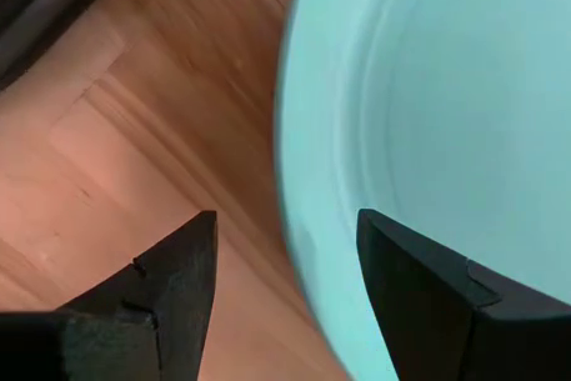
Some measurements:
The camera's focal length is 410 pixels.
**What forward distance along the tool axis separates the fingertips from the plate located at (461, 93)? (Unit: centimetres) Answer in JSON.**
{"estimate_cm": 4.1}

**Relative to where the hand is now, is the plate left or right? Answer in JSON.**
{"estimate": "right"}

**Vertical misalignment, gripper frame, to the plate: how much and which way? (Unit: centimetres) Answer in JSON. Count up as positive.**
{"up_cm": 2.8}

